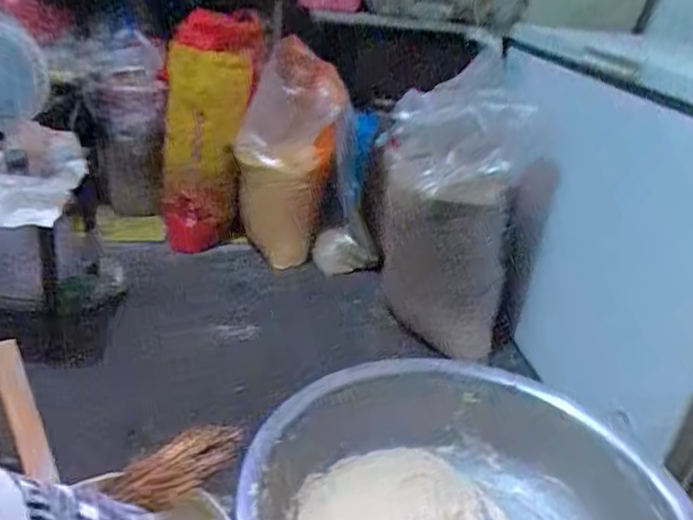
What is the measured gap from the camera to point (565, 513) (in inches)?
35.58

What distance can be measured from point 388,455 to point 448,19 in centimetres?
138.2

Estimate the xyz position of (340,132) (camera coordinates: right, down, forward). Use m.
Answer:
(-0.020, -0.395, 1.907)

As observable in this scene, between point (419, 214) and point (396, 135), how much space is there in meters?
0.250

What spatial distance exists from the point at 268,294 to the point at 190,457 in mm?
1351

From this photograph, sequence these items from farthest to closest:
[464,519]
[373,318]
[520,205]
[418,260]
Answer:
[373,318] > [418,260] > [520,205] > [464,519]

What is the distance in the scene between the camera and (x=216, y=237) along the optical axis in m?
2.212

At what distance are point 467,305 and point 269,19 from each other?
0.913 meters

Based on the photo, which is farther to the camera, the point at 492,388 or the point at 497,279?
the point at 497,279

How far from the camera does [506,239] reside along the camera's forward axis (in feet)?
5.239

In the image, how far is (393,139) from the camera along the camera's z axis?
1725 millimetres

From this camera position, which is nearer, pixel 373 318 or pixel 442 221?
pixel 442 221

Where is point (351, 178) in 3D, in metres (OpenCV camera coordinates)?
(0.016, -0.275, 2.083)

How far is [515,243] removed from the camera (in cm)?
161.3

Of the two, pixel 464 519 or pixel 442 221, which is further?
pixel 442 221

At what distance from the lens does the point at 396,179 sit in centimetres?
171.1

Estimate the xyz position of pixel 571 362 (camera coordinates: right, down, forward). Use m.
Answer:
(0.668, 0.303, 1.824)

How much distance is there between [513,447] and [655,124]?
97.3 centimetres

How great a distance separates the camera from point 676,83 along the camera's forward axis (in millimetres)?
1474

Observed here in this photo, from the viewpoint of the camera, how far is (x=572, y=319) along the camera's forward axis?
177.8 cm

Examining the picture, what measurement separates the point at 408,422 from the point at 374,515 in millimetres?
162

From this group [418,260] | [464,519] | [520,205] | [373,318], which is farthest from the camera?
[373,318]

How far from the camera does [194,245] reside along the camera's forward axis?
2.374 metres
